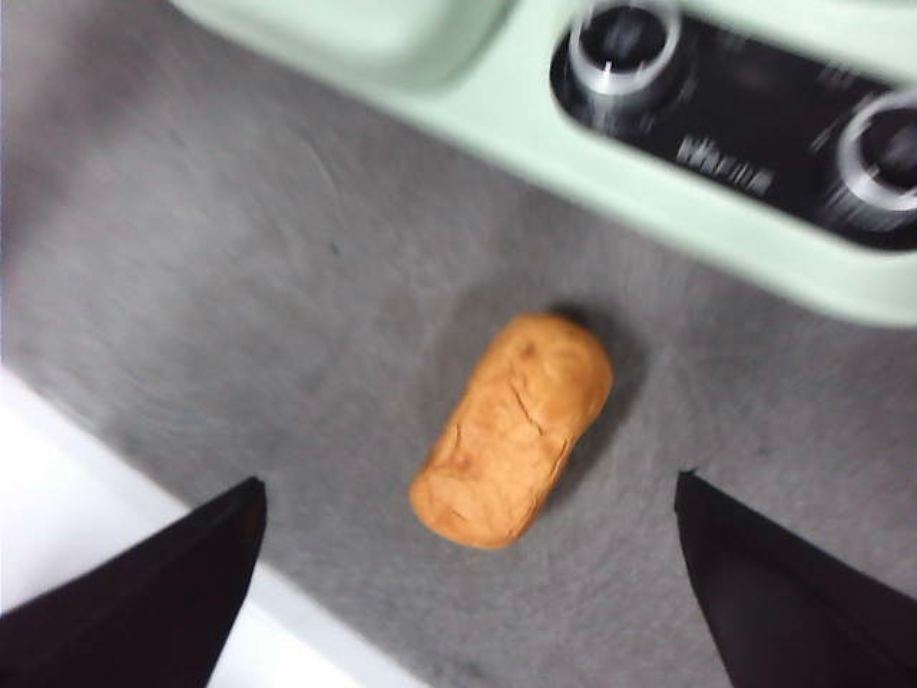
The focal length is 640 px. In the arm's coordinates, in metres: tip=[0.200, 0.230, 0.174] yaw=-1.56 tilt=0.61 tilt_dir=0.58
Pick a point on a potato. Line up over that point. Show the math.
Potato: pixel (512, 432)
Spot straight below the gripper: (597, 462)
Gap right in the image ≈ -0.021 m
Gap up in the image ≈ 0.011 m
Image right, in the arm's axes = (cos(yaw), sin(yaw)) = (cos(-1.56), sin(-1.56)) = (0.011, -1.000)
Image up, in the arm's axes = (-sin(yaw), cos(yaw)) = (1.000, 0.011)
Move = gap right × image right + gap up × image up = -0.021 × (0.011, -1.000) + 0.011 × (1.000, 0.011) = (0.011, 0.021) m
Goal = tip + move = (0.200, 0.230) + (0.011, 0.021) = (0.211, 0.251) m
Length of the move = √(0.011² + 0.021²) = 0.024 m
Lined up already (within 0.02 m)? 0.024 ≥ 0.02, so no
